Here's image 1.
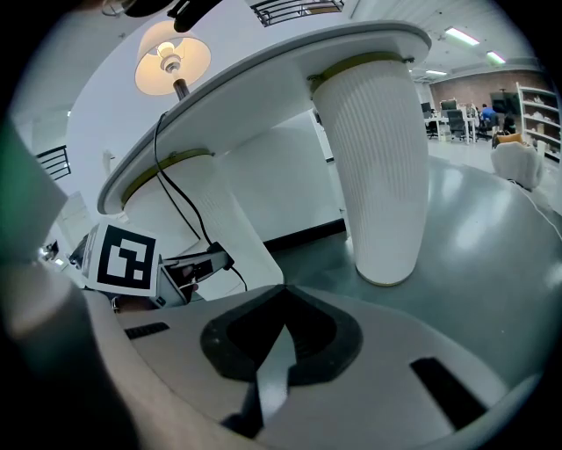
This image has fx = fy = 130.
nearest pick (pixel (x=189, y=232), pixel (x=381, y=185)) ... Pixel (x=381, y=185).
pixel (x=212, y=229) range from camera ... 38.9 cm.
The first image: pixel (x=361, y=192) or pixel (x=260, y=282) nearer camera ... Pixel (x=361, y=192).
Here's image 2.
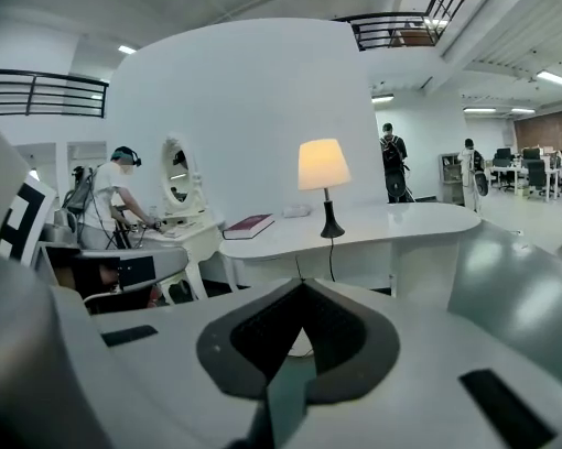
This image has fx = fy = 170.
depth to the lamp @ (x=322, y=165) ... 50.4 cm.
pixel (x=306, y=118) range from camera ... 90.2 cm.
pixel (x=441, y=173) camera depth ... 247.3 cm.
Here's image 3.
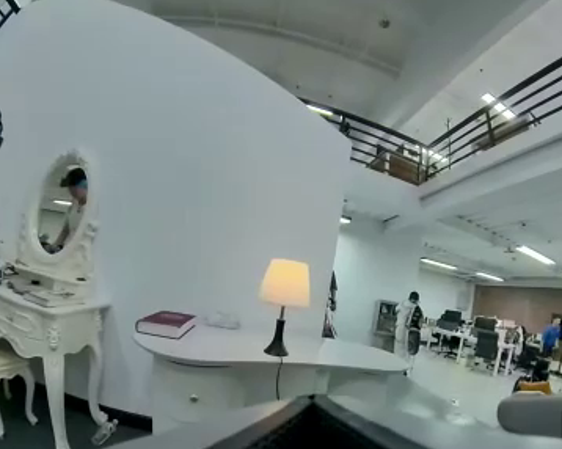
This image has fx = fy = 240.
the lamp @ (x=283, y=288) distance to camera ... 80.0 cm.
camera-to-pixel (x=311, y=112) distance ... 156.9 cm.
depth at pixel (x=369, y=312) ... 398.2 cm.
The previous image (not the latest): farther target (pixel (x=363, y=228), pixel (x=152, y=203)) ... Pixel (x=152, y=203).
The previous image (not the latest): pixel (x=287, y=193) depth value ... 110.8 cm.
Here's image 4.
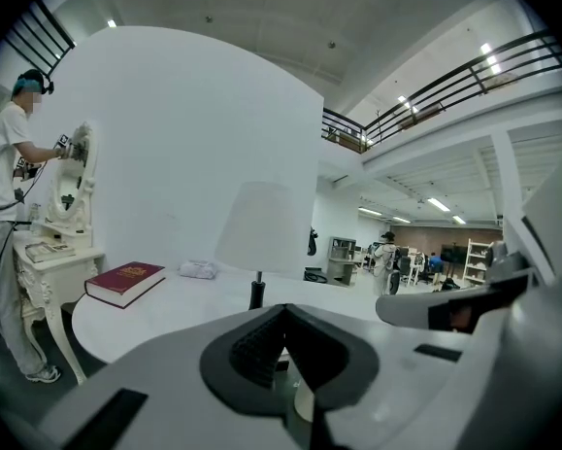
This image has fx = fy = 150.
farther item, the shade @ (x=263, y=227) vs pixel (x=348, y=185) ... Pixel (x=348, y=185).
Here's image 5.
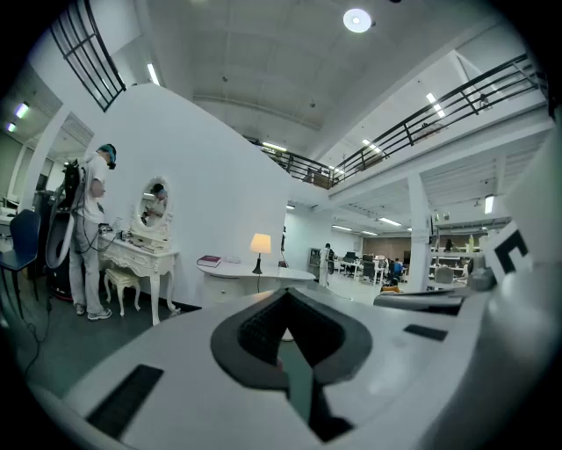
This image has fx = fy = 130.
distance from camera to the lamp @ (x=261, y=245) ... 113.8 cm.
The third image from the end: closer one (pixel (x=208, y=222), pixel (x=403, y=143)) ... Pixel (x=208, y=222).
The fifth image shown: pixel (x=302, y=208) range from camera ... 484.2 cm.
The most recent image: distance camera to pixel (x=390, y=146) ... 248.8 cm.
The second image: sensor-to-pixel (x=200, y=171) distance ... 132.7 cm.
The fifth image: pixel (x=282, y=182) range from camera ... 180.1 cm.
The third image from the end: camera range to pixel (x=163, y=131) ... 140.4 cm.
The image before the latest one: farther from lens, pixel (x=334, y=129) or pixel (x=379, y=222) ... Pixel (x=379, y=222).
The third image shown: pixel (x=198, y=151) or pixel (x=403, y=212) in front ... Pixel (x=198, y=151).
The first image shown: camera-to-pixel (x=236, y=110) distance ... 25.1 cm.
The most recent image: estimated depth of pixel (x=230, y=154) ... 160.4 cm.
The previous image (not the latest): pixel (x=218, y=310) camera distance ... 39.4 cm.
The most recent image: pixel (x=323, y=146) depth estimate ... 471.6 cm.
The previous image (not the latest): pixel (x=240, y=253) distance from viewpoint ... 26.2 cm.
